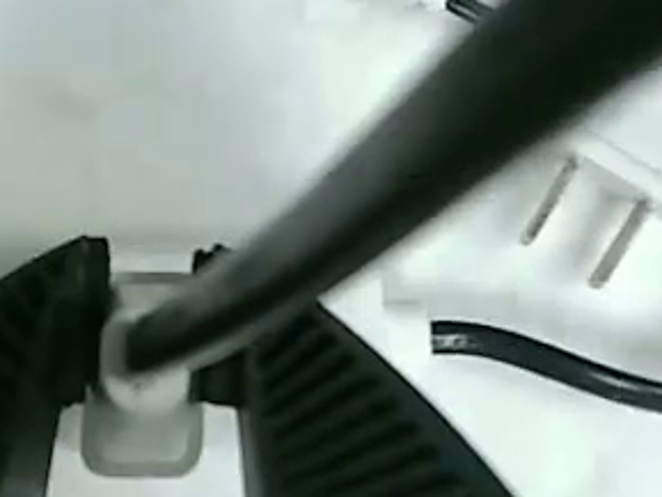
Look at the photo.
From the camera's point of view, is the spot at pixel (227,46) or the spot at pixel (317,317) farther away?
The spot at pixel (227,46).
In this picture, how far from the camera is the spot at pixel (596,486)? A rough figure will do.
7 inches.
Which one's nearer, the spot at pixel (21,477) or the spot at pixel (640,204)?
The spot at pixel (21,477).
Not the pixel distance, the real one: how far is the spot at pixel (21,477) from the spot at pixel (227,46)? A rough figure will do.
4 inches.
Find the distance between the spot at pixel (317,317) and the spot at pixel (596,486). A rough figure will do.
3 inches.
